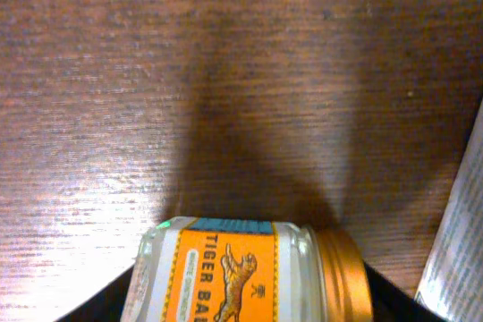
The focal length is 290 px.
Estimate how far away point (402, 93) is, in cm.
7.3
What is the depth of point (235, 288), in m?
0.063
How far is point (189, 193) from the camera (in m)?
0.088
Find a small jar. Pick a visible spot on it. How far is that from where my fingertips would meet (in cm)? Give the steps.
Where the fingertips would meet: pixel (249, 264), depth ~ 9.5 cm
Small jar: pixel (226, 269), depth ~ 6.5 cm
Forward = object depth - fingertip depth = 6.5 - 9.5 = -3.0 cm
Right of the fingertips ~ -0.5 cm
Down from the fingertips ~ -0.9 cm
Straight-line distance = sqrt(forward**2 + right**2 + down**2) = sqrt((-3.0)**2 + (-0.5)**2 + (-0.9)**2) = 3.2 cm
